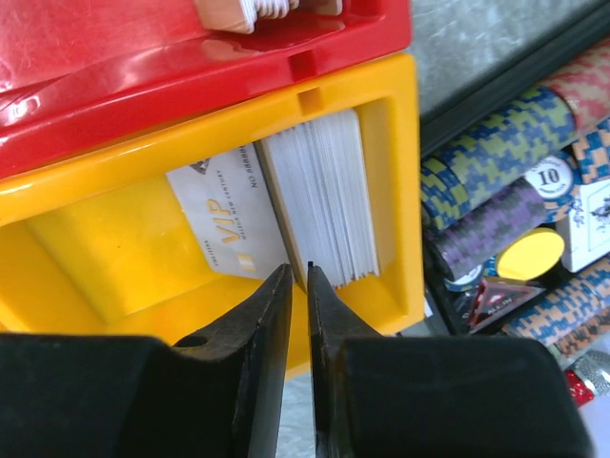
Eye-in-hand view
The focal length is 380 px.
Sideways distance, fingertips to the pale glossy VIP credit card near 221,193?
A) left: 0.036 m
B) right: 0.036 m
=> A
How far forward is the pale glossy VIP credit card near 221,193, measured from the fingertips along where the gripper points?
A) 0.075 m
B) 0.020 m
C) 0.144 m
D) 0.039 m
=> D
